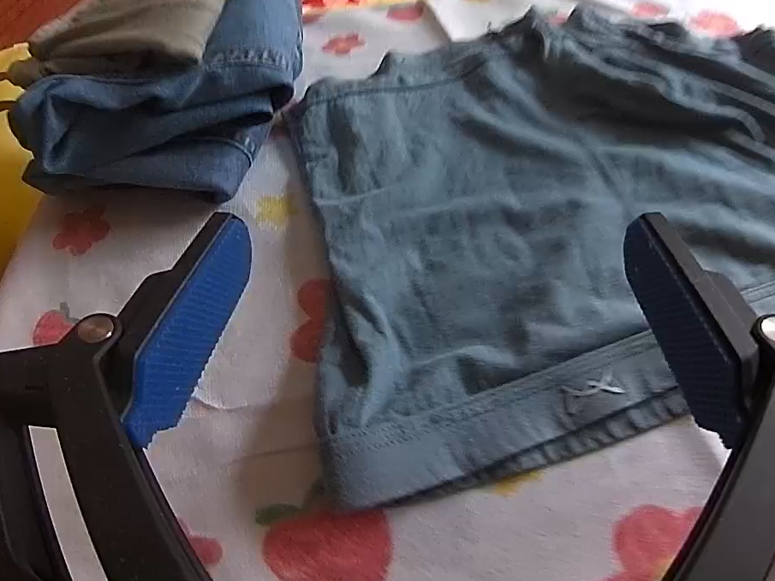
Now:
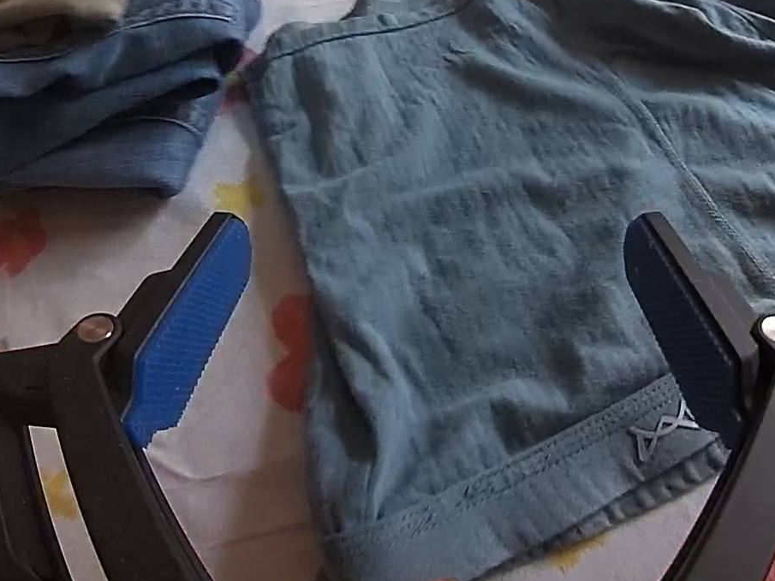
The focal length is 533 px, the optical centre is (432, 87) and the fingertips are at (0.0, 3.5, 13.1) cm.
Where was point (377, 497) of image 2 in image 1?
[365, 414]
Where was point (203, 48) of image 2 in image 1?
[262, 89]
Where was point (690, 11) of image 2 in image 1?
[651, 85]
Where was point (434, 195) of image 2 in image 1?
[431, 213]
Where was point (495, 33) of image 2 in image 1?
[491, 95]
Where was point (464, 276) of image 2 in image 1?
[448, 271]
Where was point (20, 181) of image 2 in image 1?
[99, 177]
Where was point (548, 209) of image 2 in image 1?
[517, 228]
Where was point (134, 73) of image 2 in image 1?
[206, 101]
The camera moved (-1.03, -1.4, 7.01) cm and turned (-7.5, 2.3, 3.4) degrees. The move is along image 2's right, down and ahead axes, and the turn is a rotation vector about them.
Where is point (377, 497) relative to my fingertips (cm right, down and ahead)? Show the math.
Same point in image 1: (365, 414)
Lens distortion: too large to triangulate
Depth by eye ≈ 11.8 cm
Right of the camera ≈ -1.6 cm
Down from the camera ≈ 11.7 cm
From the fingertips = (right, down, depth) - fingertips = (-1.6, 11.7, 11.8) - (0.0, 3.5, 13.1) = (-1.6, 8.2, -1.3) cm
Between the fingers? no
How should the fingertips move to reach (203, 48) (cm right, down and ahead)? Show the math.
Same point in image 1: (262, 89)
Lens distortion: too large to triangulate
Depth by eye ≈ 21.4 cm
Right of the camera ≈ -9.9 cm
Down from the camera ≈ -1.7 cm
From the fingertips = (right, down, depth) - fingertips = (-9.9, -1.7, 21.4) - (0.0, 3.5, 13.1) = (-9.9, -5.2, 8.3) cm
Between the fingers? no
